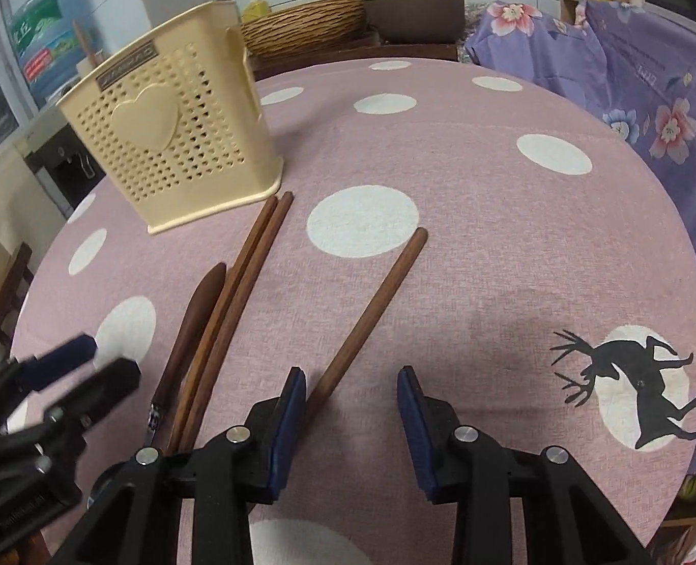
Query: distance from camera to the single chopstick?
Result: 5.9 inches
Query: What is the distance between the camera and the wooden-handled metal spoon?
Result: 6.2 inches
